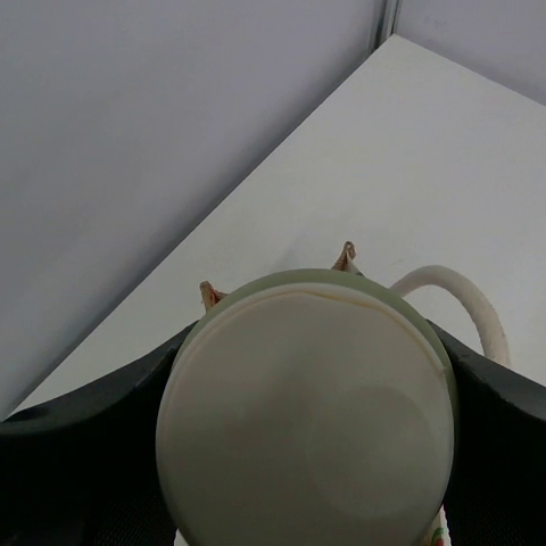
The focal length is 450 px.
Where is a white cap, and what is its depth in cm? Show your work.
Position in the image: (306, 431)
Endpoints: (160, 408), (451, 408)
Span in pixels = 451 - 160 = 291 px
Real span ≈ 5.5 cm
Depth = focal length · real span / span in pixels = 450 · 5.5 / 291 = 8.5 cm
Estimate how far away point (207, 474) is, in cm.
8.0
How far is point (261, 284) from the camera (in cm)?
9.7
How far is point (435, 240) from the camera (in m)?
0.51
